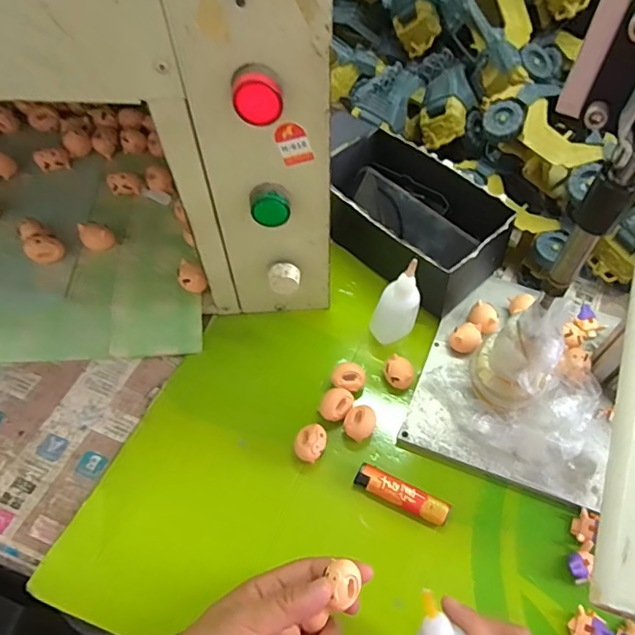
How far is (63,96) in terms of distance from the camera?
0.319 meters

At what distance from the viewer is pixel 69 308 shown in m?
0.491

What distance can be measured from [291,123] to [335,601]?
299mm

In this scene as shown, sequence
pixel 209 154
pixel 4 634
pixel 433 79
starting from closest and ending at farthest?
pixel 209 154 → pixel 433 79 → pixel 4 634

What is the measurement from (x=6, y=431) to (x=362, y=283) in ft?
1.102

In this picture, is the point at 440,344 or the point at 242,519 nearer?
the point at 242,519

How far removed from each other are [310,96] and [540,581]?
379 mm

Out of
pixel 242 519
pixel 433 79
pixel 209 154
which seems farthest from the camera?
pixel 433 79

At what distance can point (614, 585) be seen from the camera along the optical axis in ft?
0.342

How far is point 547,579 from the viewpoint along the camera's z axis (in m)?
0.350

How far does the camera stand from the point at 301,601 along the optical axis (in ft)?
0.945

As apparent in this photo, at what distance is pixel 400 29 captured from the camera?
61.1 cm

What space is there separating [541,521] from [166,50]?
409 millimetres

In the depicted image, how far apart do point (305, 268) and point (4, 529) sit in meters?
0.308

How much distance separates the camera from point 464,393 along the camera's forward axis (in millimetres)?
423

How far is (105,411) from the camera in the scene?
1.471ft

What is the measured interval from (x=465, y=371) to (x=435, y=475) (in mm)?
99

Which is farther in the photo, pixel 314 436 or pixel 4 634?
pixel 4 634

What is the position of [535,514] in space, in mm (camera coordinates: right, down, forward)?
(180, 162, 375)

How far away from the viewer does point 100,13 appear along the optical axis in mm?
284

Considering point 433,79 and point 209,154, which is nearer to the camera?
point 209,154

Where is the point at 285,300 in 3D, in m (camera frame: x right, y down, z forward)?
(-0.027, -0.012, 0.484)

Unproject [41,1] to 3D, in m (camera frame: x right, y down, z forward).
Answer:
(-0.129, -0.149, 0.282)
